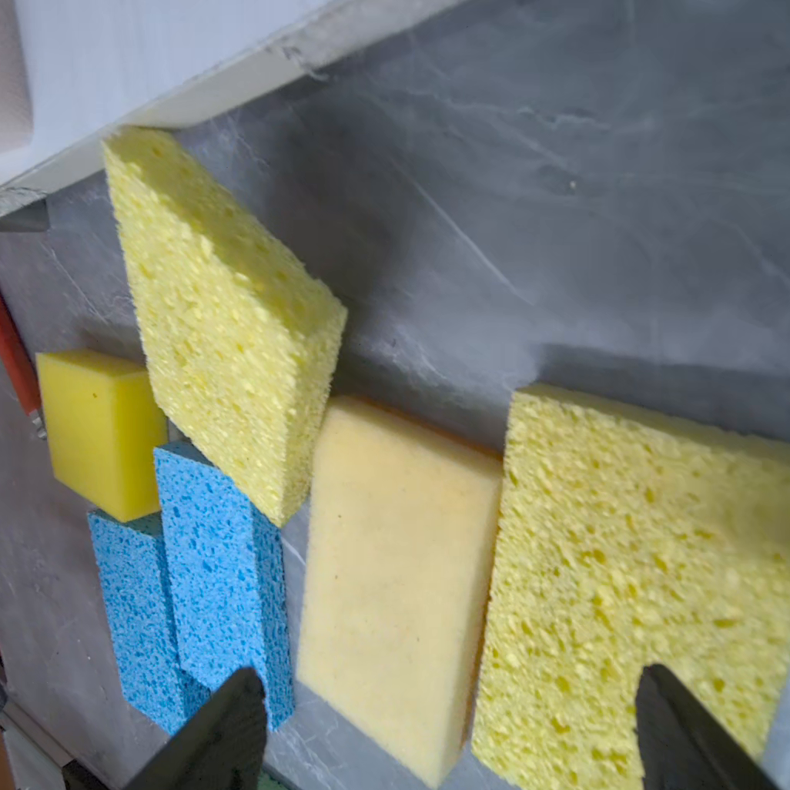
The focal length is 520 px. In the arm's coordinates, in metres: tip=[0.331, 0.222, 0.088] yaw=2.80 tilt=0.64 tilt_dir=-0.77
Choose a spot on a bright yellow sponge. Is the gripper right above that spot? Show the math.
Bright yellow sponge: at (103, 419)
Going straight down, the gripper lands at: (567, 548)
Offset right in the image ≈ -0.232 m
Offset up in the image ≈ 0.005 m
Image right, in the arm's axes = (cos(yaw), sin(yaw)) = (cos(2.80), sin(2.80)) = (-0.942, 0.335)
Image up, in the arm's axes = (-sin(yaw), cos(yaw)) = (-0.335, -0.942)
Move = offset right · image right + offset up · image up = -0.232 · (-0.942, 0.335) + 0.005 · (-0.335, -0.942) = (0.217, -0.082) m
Target = tip + move = (0.331, 0.222) + (0.217, -0.082) = (0.548, 0.140) m
Length of the move = √(0.217² + (-0.082)²) = 0.232 m
Lined up (within 0.02 m)? 0.232 ≥ 0.02, so no
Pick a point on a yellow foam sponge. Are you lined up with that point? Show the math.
Yellow foam sponge: at (668, 524)
Going straight down, the gripper lands at: (567, 548)
Offset right in the image ≈ 0.025 m
Offset up in the image ≈ 0.013 m
Image right, in the arm's axes = (cos(yaw), sin(yaw)) = (cos(2.80), sin(2.80)) = (-0.942, 0.335)
Image up, in the arm's axes = (-sin(yaw), cos(yaw)) = (-0.335, -0.942)
Move = offset right · image right + offset up · image up = 0.025 · (-0.942, 0.335) + 0.013 · (-0.335, -0.942) = (-0.028, -0.004) m
Target = tip + move = (0.331, 0.222) + (-0.028, -0.004) = (0.303, 0.218) m
Length of the move = √((-0.028)² + (-0.004)²) = 0.028 m
Lined up (within 0.02 m)? 0.028 ≥ 0.02, so no
